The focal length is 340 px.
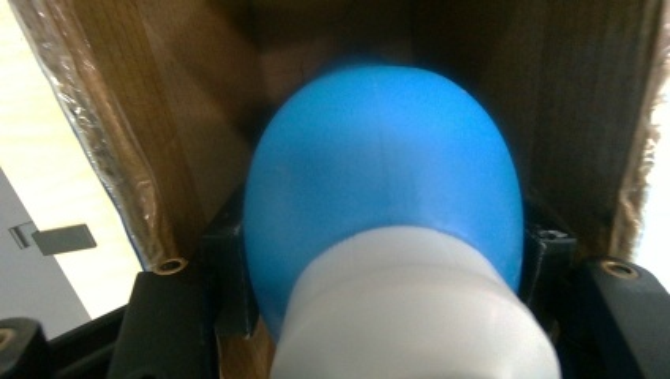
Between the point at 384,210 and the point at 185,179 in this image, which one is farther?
the point at 185,179

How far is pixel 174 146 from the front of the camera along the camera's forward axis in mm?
81

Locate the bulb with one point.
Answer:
(383, 182)

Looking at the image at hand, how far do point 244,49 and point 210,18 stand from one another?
44mm

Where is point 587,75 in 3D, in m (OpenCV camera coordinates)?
(0.057, -0.026, 0.076)

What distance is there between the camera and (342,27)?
197 mm

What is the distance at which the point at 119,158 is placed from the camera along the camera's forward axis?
61 mm

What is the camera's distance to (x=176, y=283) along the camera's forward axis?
64 millimetres

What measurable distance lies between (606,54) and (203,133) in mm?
100

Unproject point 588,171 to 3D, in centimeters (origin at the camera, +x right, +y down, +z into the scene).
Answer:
(6.0, -0.4, 8.1)

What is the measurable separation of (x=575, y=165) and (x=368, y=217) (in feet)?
0.191

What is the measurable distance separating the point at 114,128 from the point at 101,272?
28.8cm

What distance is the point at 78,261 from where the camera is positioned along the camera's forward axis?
282mm

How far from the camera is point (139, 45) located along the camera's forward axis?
71mm

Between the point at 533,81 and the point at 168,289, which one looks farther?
the point at 533,81

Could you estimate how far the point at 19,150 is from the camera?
24.3cm

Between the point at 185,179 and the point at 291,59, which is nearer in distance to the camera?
the point at 185,179

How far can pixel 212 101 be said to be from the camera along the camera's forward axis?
110 millimetres
